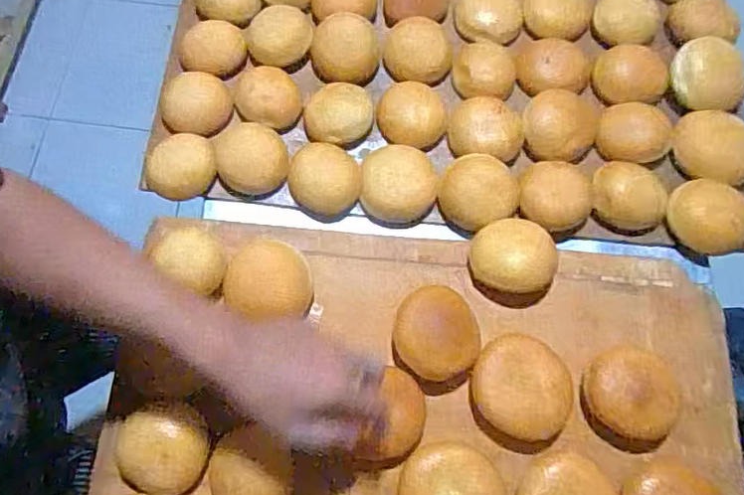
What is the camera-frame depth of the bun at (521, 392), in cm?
54.8
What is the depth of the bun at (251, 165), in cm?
66.4
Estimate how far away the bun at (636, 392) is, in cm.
54.5
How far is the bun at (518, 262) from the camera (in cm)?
59.6
